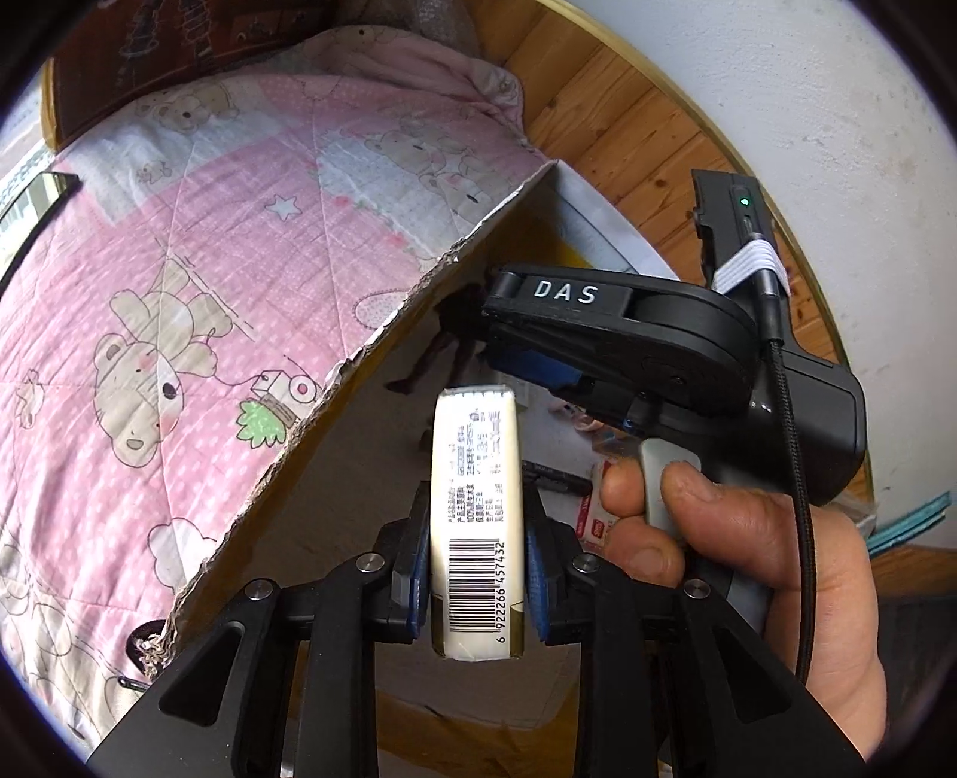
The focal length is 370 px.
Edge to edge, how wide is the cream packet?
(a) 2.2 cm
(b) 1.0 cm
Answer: (a)
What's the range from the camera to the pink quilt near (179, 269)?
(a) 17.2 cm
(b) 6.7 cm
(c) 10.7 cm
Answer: (a)
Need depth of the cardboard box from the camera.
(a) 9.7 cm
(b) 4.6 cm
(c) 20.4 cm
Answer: (a)
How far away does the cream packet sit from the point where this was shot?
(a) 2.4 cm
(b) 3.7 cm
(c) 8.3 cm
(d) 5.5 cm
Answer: (c)
